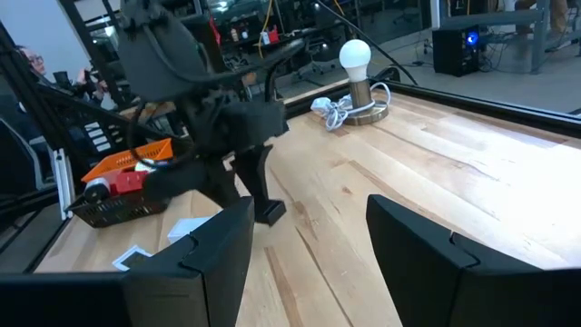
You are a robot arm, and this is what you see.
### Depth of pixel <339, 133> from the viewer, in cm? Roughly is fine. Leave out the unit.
57

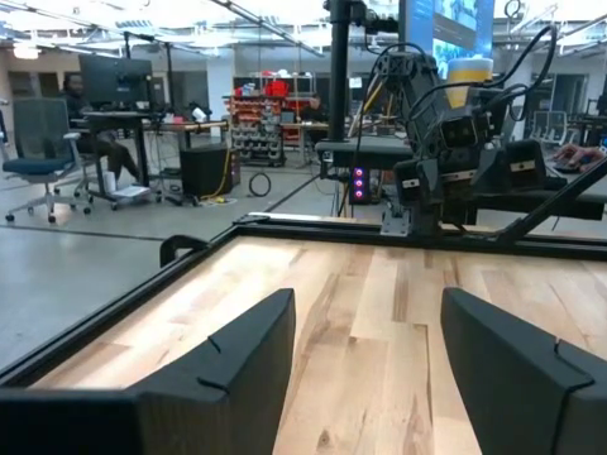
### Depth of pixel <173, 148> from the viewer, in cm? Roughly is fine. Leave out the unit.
521

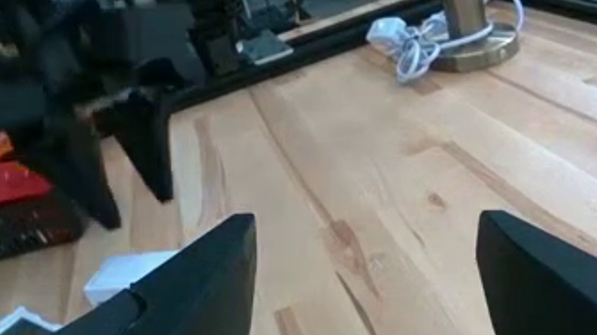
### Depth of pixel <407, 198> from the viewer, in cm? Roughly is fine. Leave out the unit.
41

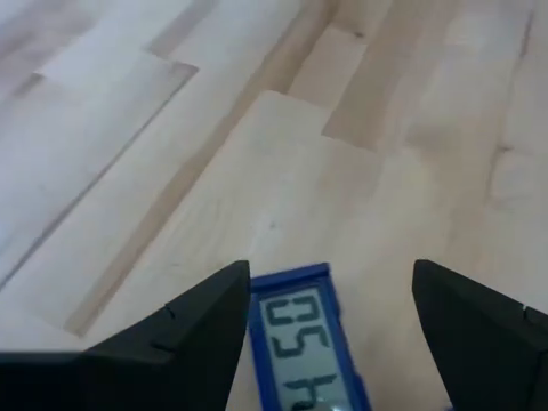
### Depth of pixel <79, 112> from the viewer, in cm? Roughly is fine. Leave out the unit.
21

